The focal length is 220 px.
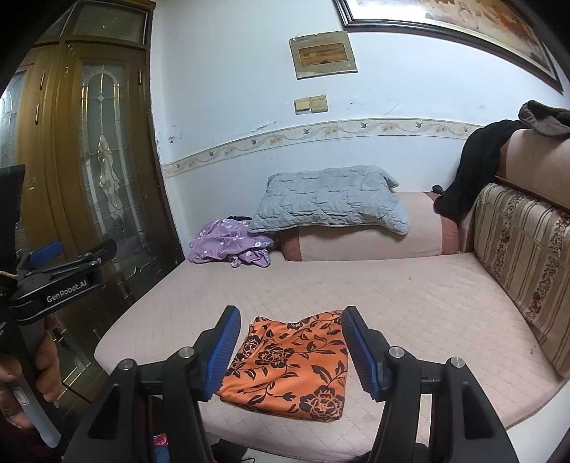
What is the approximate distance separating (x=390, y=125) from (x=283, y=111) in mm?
571

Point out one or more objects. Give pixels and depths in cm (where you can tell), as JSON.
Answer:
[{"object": "grey quilted pillow", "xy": [328, 199], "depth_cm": 83.5}, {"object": "pink mattress", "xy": [410, 285], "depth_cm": 64.0}, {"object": "striped backrest cushion", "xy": [524, 256]}, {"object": "black garment", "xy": [470, 167]}]

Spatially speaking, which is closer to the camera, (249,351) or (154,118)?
(249,351)

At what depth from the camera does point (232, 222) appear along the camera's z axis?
121.4 centimetres

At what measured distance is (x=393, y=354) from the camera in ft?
0.25

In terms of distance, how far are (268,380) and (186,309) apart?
468 millimetres

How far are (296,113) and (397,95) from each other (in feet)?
1.83

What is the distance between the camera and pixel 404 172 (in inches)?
38.34

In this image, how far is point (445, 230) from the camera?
0.76 meters

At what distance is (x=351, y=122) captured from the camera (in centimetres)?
95.0

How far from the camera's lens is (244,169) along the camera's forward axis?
1207 mm

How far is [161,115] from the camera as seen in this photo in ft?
3.76

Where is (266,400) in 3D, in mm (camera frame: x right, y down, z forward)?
(-38, 256, 311)

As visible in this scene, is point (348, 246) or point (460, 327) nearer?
point (460, 327)

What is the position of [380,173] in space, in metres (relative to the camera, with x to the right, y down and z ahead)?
(0.406, -0.341, 0.872)

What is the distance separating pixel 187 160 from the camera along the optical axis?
4.199 feet

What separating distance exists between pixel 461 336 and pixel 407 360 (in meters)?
0.53

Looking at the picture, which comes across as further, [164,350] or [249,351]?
[164,350]
